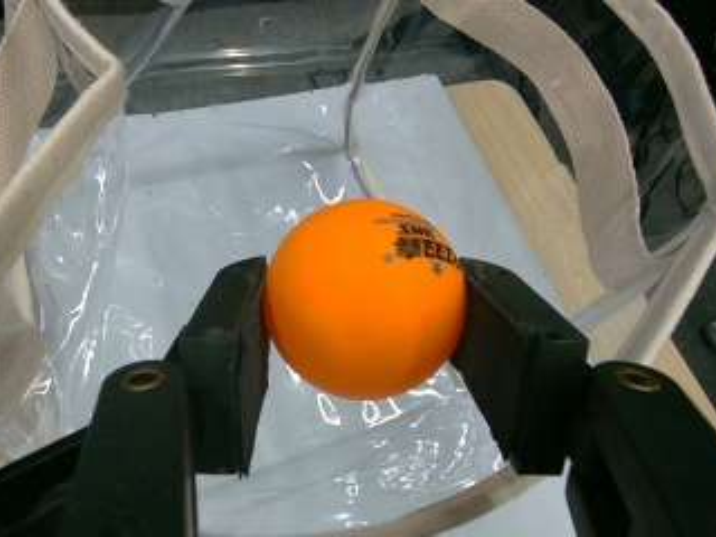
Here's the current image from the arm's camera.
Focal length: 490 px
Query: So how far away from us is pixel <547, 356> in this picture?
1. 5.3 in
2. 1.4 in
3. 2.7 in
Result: 3
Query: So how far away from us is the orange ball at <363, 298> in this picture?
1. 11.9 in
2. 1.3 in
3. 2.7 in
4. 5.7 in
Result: 3
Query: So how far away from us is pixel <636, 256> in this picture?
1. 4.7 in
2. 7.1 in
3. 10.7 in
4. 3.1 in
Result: 2
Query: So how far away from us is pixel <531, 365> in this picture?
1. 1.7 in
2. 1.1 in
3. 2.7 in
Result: 3
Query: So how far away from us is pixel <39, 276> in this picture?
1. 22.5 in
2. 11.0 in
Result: 2
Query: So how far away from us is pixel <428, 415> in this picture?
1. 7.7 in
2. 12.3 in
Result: 2
